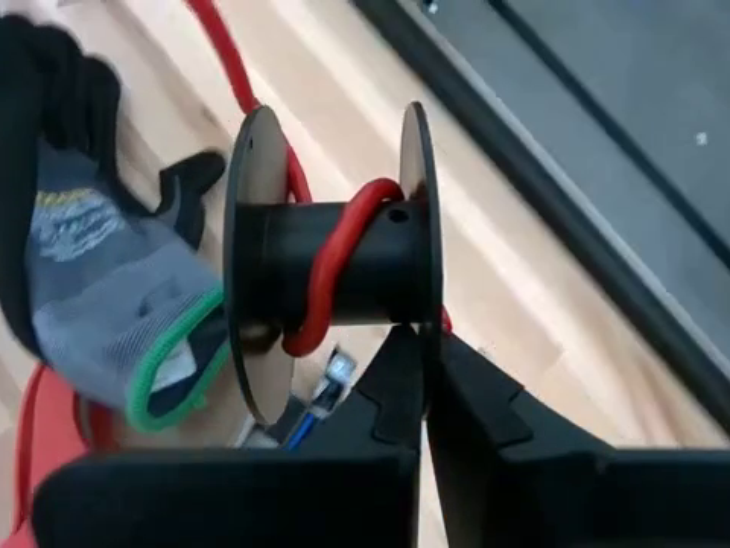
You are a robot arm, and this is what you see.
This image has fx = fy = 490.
How far off is pixel <376, 66> from the small black plastic spool at <279, 244>?

28.4 centimetres

Would you say the small black plastic spool at <279, 244> lies more than 6 centimetres from where the camera is?

yes

Is the distance from the camera to pixel <472, 32> smaller than the distance from the camera to pixel <199, 37>?

no

Estimate the camera's range to pixel <595, 242>.

33.1 centimetres

distance from camera to pixel <376, 66>?

35.5 centimetres

Which has more distance from the camera: pixel <571, 500> or pixel <660, 127>?

pixel <660, 127>

